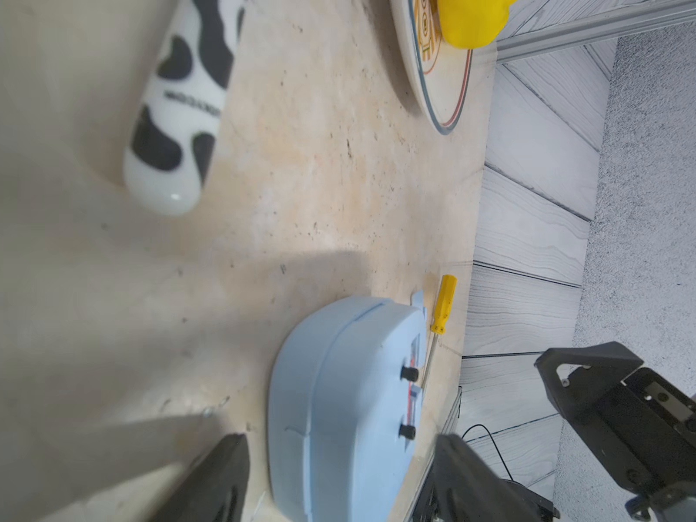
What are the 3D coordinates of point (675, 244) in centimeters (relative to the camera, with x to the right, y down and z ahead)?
(59.9, -2.9, 57.1)

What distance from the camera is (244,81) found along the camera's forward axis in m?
0.085

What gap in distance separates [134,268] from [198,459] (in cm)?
5.6

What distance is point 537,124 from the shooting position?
65.1 cm

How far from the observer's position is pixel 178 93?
5.8 centimetres

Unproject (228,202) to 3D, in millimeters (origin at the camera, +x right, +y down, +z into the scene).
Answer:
(-35, -16, 83)

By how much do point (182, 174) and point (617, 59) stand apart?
0.851 metres

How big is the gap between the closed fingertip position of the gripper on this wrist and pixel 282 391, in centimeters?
2.3

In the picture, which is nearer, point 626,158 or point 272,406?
point 272,406

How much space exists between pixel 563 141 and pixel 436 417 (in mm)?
581

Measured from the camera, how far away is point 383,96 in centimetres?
17.1

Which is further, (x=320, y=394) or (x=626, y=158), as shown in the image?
(x=626, y=158)

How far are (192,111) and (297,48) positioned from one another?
6.0cm

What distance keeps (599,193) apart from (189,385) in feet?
2.609

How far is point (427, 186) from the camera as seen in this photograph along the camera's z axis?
274mm

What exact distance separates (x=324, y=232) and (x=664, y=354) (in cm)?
77.8

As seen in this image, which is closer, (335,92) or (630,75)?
(335,92)

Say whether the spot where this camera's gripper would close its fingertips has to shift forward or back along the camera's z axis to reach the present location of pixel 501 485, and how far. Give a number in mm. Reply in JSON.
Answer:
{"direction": "back", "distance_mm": 23}

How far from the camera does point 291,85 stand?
102 millimetres

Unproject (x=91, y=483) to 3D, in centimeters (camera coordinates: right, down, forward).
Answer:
(-5.5, 4.4, 5.7)

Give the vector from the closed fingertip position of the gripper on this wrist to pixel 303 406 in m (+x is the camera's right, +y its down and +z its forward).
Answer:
(-0.010, -0.008, 0.004)

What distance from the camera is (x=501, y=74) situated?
66.6cm

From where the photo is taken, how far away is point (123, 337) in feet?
0.199

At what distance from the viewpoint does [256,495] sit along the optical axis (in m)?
0.104

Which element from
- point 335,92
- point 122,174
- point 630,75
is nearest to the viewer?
point 122,174

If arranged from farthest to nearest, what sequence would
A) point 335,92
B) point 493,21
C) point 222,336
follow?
point 493,21 > point 335,92 > point 222,336

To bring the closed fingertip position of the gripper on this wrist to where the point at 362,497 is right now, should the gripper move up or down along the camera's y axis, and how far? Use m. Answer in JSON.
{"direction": "down", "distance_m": 0.022}
